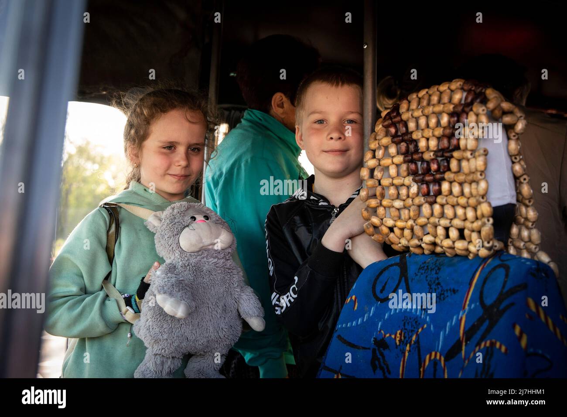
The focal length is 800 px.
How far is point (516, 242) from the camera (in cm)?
137.5
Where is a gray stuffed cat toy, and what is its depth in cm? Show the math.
Position in the image: (193, 295)
Edges: (188, 377), (198, 203)
Size in pixels = √((198 - 188)² + (377 - 203)²) = 174 px
True size ≈ 35.0 cm
Distance from the camera = focal length × true size / size in pixels = 800 × 35.0 / 174 = 160.9 cm
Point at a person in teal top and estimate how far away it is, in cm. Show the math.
Position in the image: (260, 177)
Edges: (260, 375), (268, 38)
Size in pixels = √((268 - 260)² + (375 - 38)²) = 337 px
True size ≈ 87.8 cm
Distance from the camera = focal length × true size / size in pixels = 800 × 87.8 / 337 = 208.4 cm
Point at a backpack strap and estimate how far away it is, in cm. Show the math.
Position in the image: (111, 256)
Edges: (108, 202), (126, 319)
Size in pixels = √((126 - 108)² + (319 - 202)²) = 118 px
True size ≈ 25.1 cm
Distance from the camera = focal length × true size / size in pixels = 800 × 25.1 / 118 = 170.2 cm
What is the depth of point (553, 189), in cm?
200.5
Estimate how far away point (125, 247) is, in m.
1.692
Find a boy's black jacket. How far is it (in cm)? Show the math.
Position in the image: (307, 274)
Edges: (307, 179), (312, 376)
Size in pixels = √((312 - 307)² + (376 - 179)²) = 197 px
True size ≈ 42.1 cm
Distance from the camera = focal length × true size / size in pixels = 800 × 42.1 / 197 = 171.0 cm
